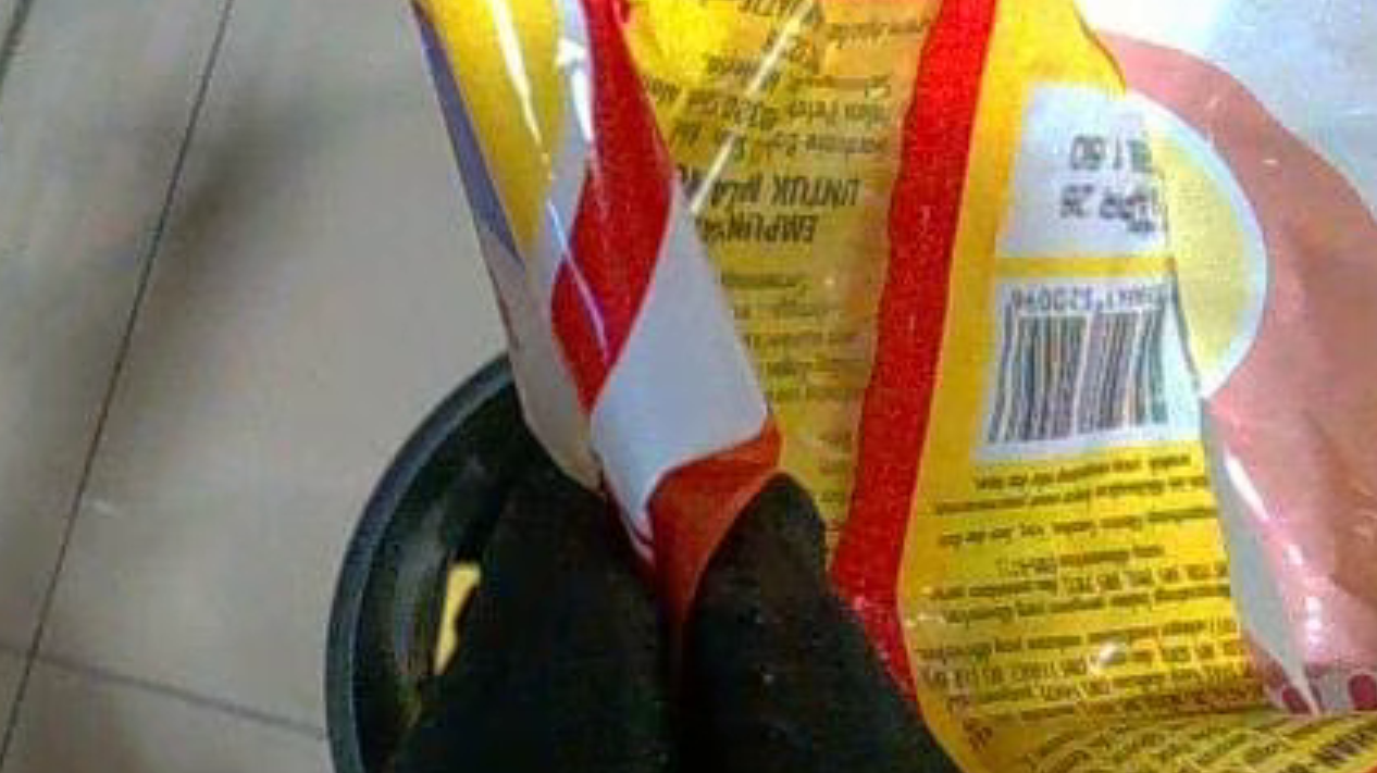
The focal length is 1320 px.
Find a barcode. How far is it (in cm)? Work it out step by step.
Pixel: (1078, 373)
Opposite edges: (1077, 313), (1079, 433)
Apparent size = sqrt((1079 - 1077)^2 + (433 - 313)^2) = 120 px
True size ≈ 1.2 cm
Depth = focal length * true size / apparent size = 1320 * 1.2 / 120 = 13.2 cm
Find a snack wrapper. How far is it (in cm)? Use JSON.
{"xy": [1032, 181], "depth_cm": 12.5}
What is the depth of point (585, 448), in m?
0.079
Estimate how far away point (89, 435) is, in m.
0.727
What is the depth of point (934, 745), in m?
0.066
